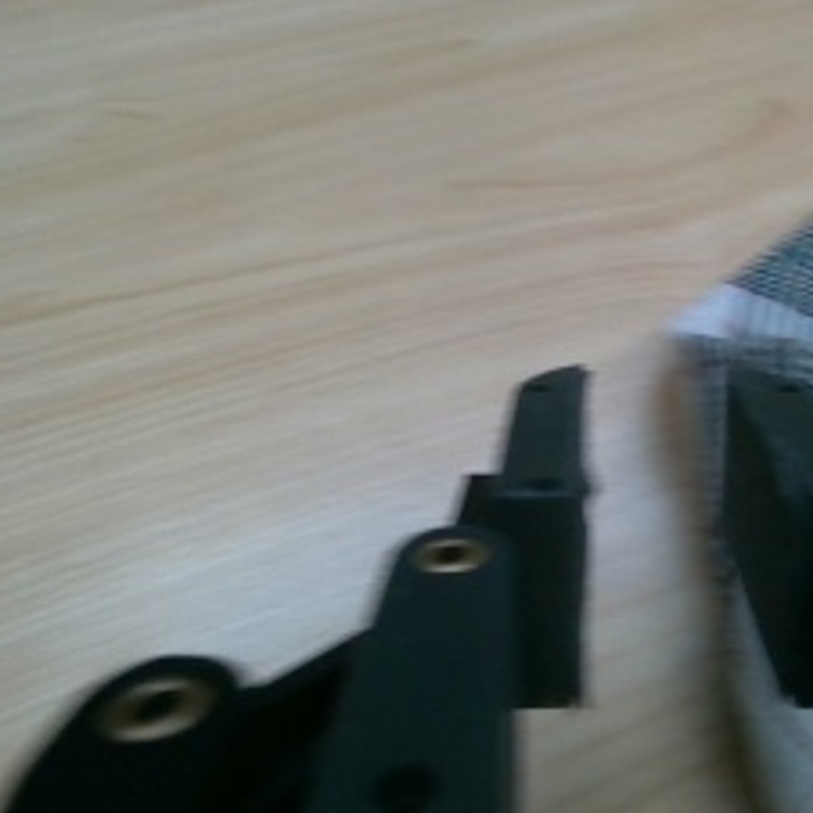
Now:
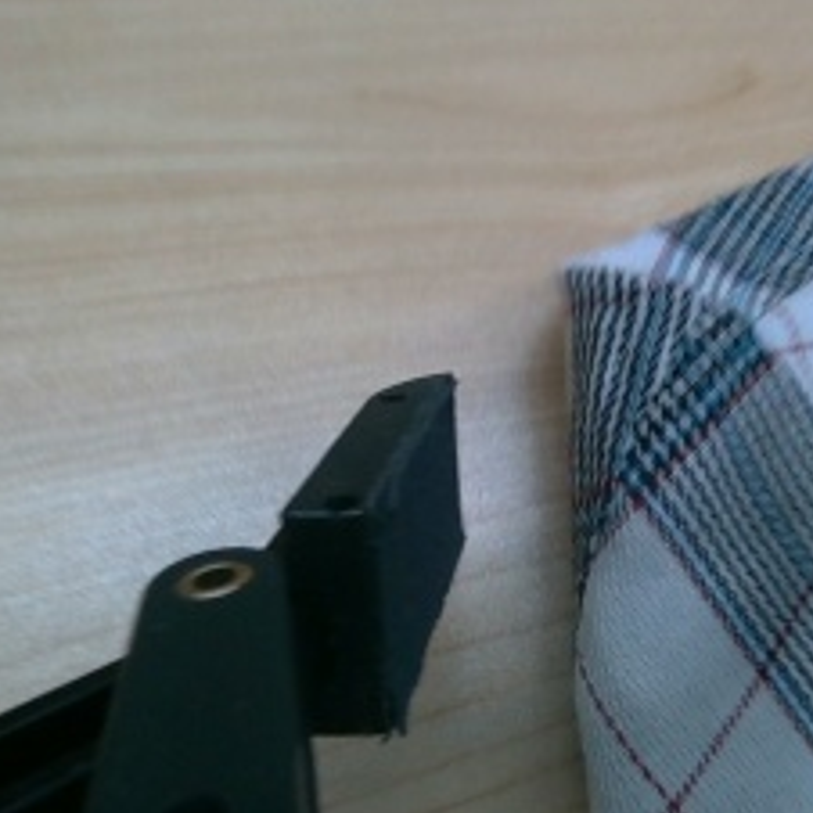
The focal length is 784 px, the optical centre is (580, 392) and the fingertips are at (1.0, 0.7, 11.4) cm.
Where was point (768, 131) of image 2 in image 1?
[805, 155]
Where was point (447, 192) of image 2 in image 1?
[540, 257]
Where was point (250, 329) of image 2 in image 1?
[401, 390]
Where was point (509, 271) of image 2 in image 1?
[602, 314]
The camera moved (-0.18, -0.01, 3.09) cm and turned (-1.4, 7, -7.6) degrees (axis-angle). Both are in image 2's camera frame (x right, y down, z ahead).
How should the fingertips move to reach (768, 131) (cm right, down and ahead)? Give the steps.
Same point in image 1: (805, 155)
Lens distortion: small
Corrected for the turn = (805, 155) rotated by (1.4, -7, 7.6) degrees = (735, 166)
Parallax in y = 166 − 131 = 35 px
Pixels from centre = 166 − 392 = -226 px
Depth = (focal length × move down − pixels from centre × move ahead) / parallax = (784 × (-0.01) − (-226) × 3.09) / 35 = (-7.84 − (-698.34)) / 35 = 690.5 / 35 = 19.7 cm
Right of the camera = (x − centre x) × depth / focal length = (768 − 580) × 19.7 / 784 = 4.7 cm
Down from the camera = (y − centre y) × depth / focal length = (131 − 392) × 19.7 / 784 = -6.6 cm
Offset = (right, down, depth) − fingertips = (4.7, -6.6, 19.7) − (1.0, 0.7, 11.4) = (3.7, -7.3, 8.3) cm
Between the fingers? no
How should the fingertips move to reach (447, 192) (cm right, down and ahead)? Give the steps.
Same point in image 1: (540, 257)
Lens distortion: small
Corrected for the turn = (540, 257) rotated by (1.4, -7, 7.6) degrees = (463, 225)
Parallax in y = 225 − 192 = 33 px
Pixels from centre = 225 − 392 = -167 px
Depth = (focal length × move down − pixels from centre × move ahead) / parallax = (784 × (-0.01) − (-167) × 3.09) / 33 = (-7.84 − (-516.03)) / 33 = 508.19 / 33 = 15.4 cm
Right of the camera = (x − centre x) × depth / focal length = (447 − 580) × 15.4 / 784 = -2.6 cm
Down from the camera = (y − centre y) × depth / focal length = (192 − 392) × 15.4 / 784 = -3.9 cm
Offset = (right, down, depth) − fingertips = (-2.6, -3.9, 15.4) − (1.0, 0.7, 11.4) = (-3.6, -4.6, 4.0) cm
Between the fingers? no
